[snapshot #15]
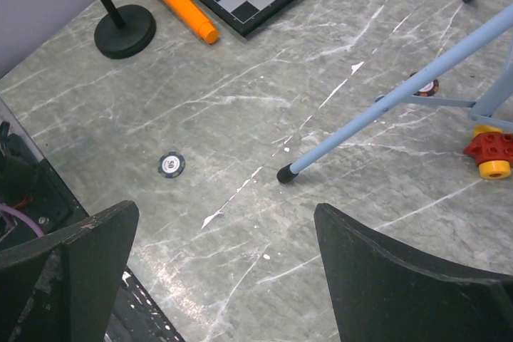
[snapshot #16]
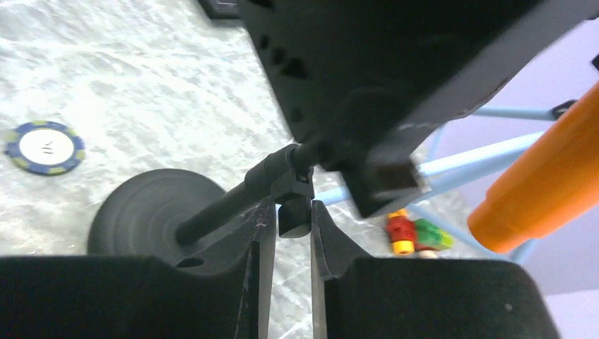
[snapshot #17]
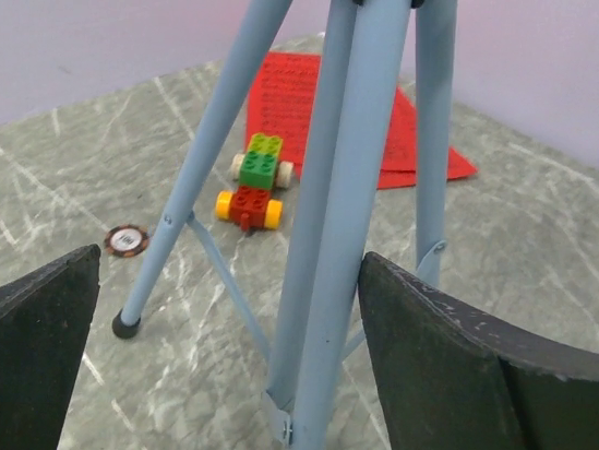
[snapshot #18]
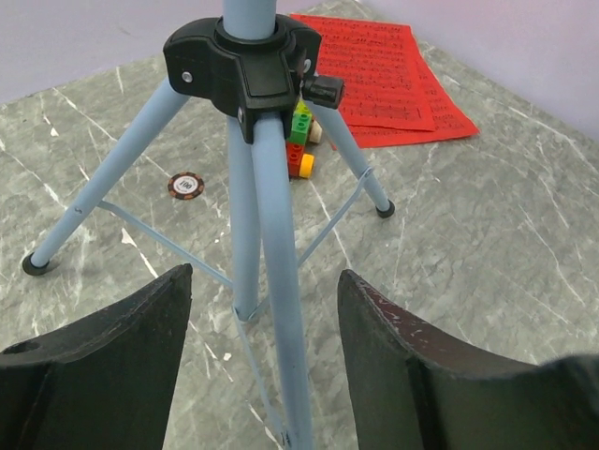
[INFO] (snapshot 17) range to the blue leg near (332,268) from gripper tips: 3cm
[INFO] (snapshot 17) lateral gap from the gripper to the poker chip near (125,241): left 11cm
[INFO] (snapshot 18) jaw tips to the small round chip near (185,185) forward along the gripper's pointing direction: 24cm
